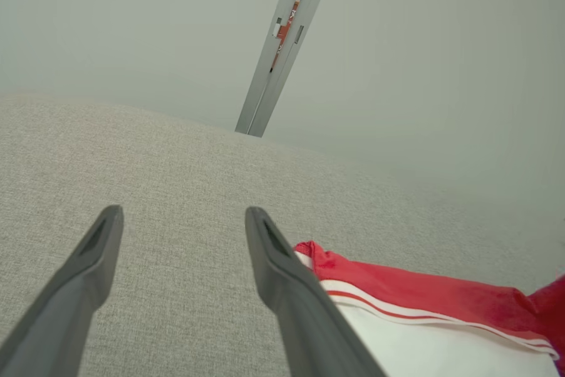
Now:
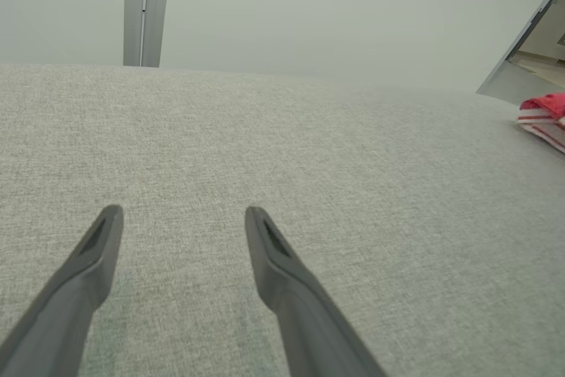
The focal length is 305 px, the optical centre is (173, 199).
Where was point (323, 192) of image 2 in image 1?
[373, 246]
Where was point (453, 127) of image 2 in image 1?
[497, 234]
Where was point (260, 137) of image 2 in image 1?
[339, 205]
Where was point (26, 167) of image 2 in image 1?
[206, 190]
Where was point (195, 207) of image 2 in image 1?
[294, 233]
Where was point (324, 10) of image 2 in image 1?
[416, 116]
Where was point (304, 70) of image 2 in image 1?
[389, 161]
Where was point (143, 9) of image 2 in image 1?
[262, 92]
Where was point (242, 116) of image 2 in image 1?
[329, 190]
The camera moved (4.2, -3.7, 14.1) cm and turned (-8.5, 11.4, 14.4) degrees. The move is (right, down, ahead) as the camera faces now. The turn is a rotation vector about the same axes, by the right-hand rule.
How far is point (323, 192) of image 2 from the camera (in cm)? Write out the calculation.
In image 1: (373, 246)
Lens distortion: small
Corrected for the turn = (373, 246) rotated by (8.5, -11.4, -14.4) degrees = (295, 160)
Shift in y = 160 − 192 = -32 px
Pixels from centre = 160 − 199 = -39 px
Depth = (focal length × move down − pixels from centre × move ahead) / shift = (305 × (-3.7) − (-39) × 14.1) / (-32) = (-1128.5 − (-549.9)) / (-32) = -578.6 / (-32) = 18.1 cm
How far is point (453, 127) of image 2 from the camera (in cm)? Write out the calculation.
In image 1: (497, 234)
Lens distortion: too large to triangulate
Estimated depth ≈ 29.1 cm
